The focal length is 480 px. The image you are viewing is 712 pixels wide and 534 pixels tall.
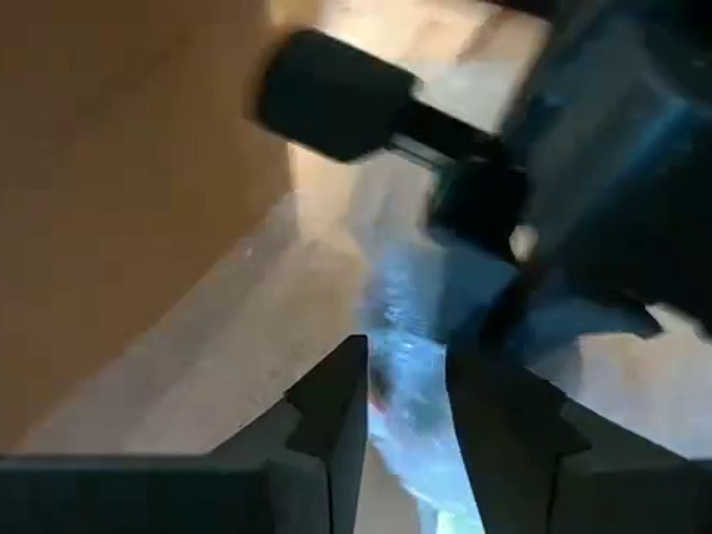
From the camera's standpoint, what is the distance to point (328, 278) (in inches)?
12.33

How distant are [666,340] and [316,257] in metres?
0.228

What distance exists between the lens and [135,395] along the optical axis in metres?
0.267

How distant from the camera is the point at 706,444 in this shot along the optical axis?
25.9 centimetres

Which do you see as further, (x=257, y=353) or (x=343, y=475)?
(x=257, y=353)

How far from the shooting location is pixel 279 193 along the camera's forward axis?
32.4cm

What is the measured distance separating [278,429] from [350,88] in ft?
0.324

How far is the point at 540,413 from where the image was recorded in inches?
2.68

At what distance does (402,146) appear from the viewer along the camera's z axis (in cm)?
14.6

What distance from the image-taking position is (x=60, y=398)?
0.256 meters

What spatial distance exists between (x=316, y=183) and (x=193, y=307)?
0.128 meters

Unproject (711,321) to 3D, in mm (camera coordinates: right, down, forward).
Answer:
(69, 11, 91)

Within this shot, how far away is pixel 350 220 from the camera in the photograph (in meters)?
0.341

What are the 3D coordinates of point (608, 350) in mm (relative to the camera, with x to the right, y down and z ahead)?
(155, 51, 290)

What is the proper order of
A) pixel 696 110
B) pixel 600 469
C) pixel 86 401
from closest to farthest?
1. pixel 600 469
2. pixel 696 110
3. pixel 86 401

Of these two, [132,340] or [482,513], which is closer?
[482,513]

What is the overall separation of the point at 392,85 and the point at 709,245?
86mm
